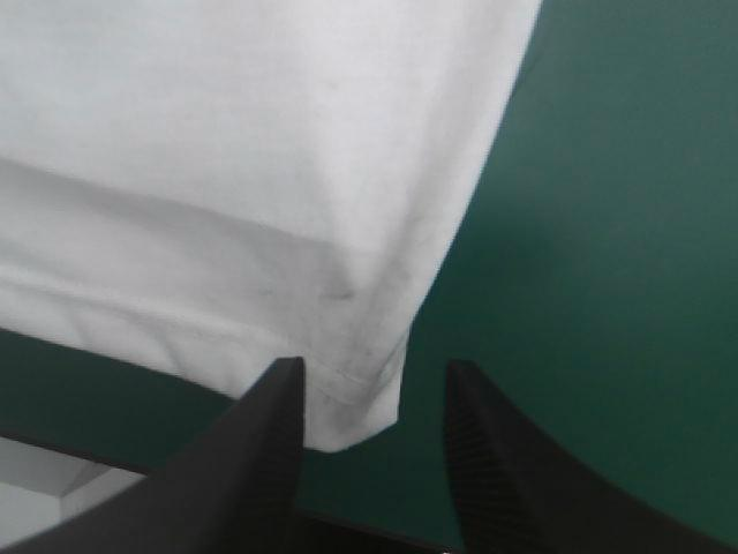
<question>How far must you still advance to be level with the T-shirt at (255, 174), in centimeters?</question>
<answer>In the pointing direction, the distance still to close between the jaws and the T-shirt at (255, 174) is 4.1 cm.</answer>
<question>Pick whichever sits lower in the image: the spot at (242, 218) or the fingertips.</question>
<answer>The fingertips are lower in the image.</answer>
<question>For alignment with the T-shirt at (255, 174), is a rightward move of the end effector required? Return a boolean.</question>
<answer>false</answer>
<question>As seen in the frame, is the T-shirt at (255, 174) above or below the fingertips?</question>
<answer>In the frame, the T-shirt at (255, 174) is above the fingertips.</answer>
